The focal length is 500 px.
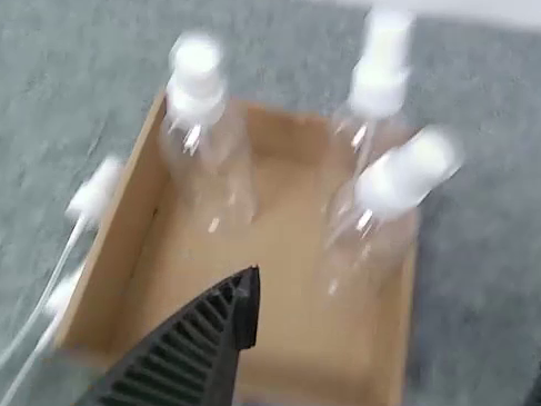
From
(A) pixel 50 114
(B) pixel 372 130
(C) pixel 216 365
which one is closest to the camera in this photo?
(C) pixel 216 365

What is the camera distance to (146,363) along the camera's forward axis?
9.8cm

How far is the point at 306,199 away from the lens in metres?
0.404

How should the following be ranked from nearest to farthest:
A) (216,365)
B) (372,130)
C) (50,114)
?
1. (216,365)
2. (372,130)
3. (50,114)

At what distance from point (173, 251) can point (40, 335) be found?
100 mm

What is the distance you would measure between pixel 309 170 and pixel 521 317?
0.199 m

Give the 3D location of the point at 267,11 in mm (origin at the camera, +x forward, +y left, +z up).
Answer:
(517, 3, 198)

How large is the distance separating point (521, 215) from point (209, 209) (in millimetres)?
257

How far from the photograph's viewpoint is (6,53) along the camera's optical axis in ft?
1.594

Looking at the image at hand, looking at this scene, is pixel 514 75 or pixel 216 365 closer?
pixel 216 365

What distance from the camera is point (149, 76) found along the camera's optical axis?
47.3 centimetres

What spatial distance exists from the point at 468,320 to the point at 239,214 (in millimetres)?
191

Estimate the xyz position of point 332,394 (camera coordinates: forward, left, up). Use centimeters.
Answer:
(33.6, -4.2, -12.7)

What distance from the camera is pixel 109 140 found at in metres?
0.436

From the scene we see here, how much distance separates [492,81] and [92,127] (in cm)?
37.3

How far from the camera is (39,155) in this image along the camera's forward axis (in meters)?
0.427

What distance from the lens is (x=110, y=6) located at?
0.517 meters

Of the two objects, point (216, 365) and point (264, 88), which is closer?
point (216, 365)

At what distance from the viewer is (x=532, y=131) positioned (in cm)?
44.4

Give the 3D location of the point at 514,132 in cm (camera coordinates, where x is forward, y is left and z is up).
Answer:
(44.3, -22.4, 6.4)

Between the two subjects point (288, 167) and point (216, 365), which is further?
point (288, 167)

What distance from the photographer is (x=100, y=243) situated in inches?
12.31

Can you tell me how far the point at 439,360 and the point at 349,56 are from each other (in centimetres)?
29.4
